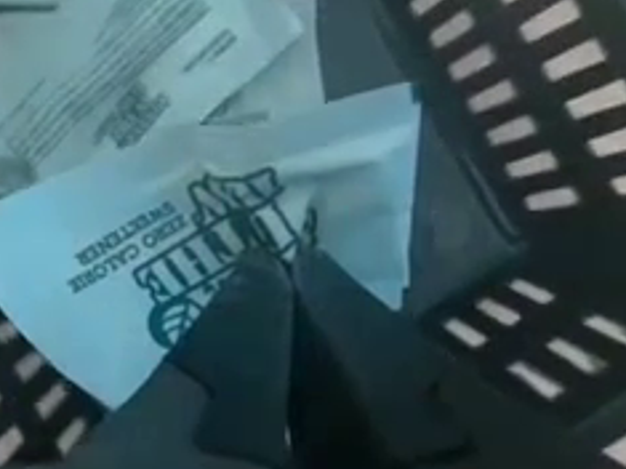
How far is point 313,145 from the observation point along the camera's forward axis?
15.4 cm

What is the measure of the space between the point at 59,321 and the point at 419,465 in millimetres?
87

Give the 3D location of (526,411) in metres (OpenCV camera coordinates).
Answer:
(0.016, 0.013, 0.069)

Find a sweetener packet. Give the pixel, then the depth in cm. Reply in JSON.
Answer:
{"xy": [177, 249], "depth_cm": 14.6}

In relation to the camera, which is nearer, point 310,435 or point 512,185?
point 310,435

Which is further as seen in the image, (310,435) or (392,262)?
(392,262)

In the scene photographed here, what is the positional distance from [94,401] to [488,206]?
0.081 metres

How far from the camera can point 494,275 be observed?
16.6 centimetres

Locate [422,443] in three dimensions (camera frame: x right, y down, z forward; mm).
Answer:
(7, 15, 64)

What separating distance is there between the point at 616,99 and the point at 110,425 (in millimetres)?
95

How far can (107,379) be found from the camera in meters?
0.139

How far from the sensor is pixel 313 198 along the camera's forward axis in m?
0.156

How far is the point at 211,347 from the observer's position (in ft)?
0.248

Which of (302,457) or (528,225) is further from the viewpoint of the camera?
(528,225)

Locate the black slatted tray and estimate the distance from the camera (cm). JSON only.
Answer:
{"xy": [560, 78], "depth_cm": 13.7}

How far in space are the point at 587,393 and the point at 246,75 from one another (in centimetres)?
7.3

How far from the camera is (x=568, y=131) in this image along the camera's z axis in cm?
14.3

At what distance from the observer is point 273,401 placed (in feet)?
0.223

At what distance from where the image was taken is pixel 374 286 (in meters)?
0.163
